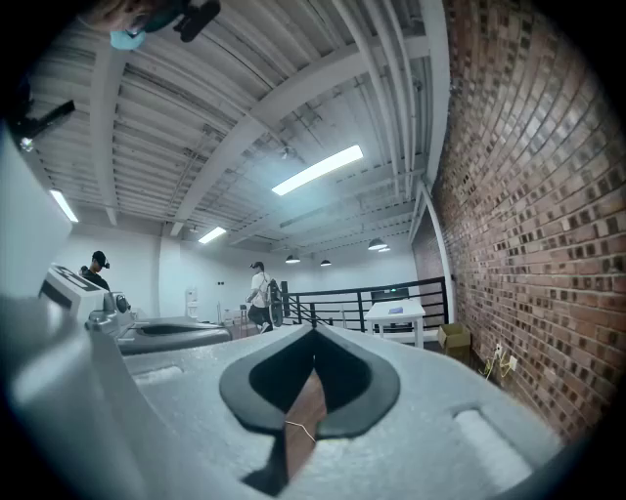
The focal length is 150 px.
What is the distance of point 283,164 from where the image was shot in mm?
2117

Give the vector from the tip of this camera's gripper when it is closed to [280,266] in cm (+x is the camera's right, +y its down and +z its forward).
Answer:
(-153.1, 62.7, 642.3)

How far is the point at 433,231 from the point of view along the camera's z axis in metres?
2.509

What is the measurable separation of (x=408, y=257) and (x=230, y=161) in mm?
7405

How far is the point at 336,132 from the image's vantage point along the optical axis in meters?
1.635

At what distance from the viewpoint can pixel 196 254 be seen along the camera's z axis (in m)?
3.734

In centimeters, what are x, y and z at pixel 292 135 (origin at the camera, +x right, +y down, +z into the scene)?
(-27.8, -149.8, 161.7)

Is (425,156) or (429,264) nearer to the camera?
(425,156)

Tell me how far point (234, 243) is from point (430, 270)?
5931mm

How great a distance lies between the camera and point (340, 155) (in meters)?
1.346

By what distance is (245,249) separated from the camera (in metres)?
5.281

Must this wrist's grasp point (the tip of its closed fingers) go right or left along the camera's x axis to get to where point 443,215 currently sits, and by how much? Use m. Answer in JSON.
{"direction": "right", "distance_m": 1.951}

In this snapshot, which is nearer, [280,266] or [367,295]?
[280,266]

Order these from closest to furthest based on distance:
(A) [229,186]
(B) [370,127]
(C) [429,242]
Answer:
(B) [370,127] → (A) [229,186] → (C) [429,242]

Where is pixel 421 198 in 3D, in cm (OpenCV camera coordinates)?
(234.0, -115.3, 274.9)

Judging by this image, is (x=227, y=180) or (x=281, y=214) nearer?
(x=227, y=180)

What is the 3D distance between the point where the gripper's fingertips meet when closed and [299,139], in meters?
2.218

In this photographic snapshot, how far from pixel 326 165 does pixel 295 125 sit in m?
0.698

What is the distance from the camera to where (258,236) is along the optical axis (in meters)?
5.347

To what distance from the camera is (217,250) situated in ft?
14.262

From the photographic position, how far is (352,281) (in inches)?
289.49

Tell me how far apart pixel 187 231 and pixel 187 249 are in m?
0.536

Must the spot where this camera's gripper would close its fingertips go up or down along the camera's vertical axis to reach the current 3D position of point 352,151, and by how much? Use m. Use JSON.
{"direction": "up", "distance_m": 1.045}

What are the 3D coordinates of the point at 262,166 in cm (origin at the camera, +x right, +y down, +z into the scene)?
(-81.7, -133.5, 208.0)

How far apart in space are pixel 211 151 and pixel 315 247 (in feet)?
18.370

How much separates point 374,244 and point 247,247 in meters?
4.405

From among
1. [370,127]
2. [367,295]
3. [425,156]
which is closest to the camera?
[370,127]
